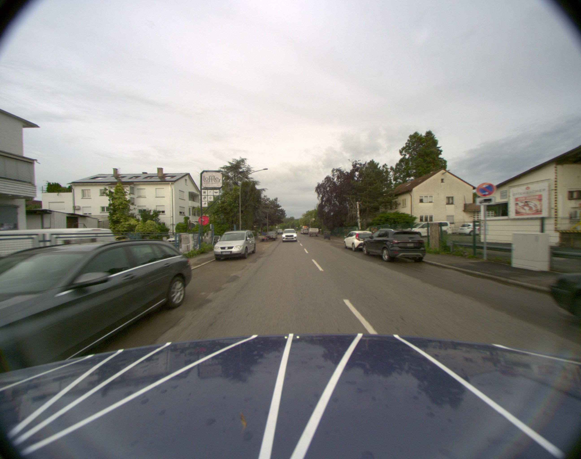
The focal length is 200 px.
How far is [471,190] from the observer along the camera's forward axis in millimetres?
29104

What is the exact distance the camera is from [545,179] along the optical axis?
12.5 metres

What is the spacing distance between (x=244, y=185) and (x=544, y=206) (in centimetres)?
2753

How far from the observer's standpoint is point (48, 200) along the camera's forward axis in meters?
32.5

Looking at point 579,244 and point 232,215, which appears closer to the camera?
point 579,244

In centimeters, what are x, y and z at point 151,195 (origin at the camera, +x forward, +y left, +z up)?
(3292, 2262, 592)

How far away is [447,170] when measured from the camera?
2897 cm

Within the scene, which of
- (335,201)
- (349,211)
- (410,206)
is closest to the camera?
(410,206)

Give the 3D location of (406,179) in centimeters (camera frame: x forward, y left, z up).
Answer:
(4383, -2457, 1114)

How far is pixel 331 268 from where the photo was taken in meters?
8.63

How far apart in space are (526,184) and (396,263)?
11.9 metres

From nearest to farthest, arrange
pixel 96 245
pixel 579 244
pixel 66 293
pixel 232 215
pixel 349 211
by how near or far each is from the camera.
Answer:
1. pixel 66 293
2. pixel 96 245
3. pixel 579 244
4. pixel 232 215
5. pixel 349 211

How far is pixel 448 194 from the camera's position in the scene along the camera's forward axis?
95.6 feet

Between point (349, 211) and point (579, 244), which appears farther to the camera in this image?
point (349, 211)

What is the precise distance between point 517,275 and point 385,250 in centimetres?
441

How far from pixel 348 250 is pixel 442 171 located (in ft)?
76.3

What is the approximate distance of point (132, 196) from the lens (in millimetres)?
32398

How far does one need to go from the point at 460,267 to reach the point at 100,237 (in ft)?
46.4

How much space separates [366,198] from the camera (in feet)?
111

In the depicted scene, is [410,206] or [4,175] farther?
[410,206]

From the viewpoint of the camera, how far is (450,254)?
11059mm

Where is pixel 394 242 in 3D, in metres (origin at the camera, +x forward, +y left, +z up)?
(9.37, -4.73, -0.48)

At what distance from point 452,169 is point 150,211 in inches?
1745
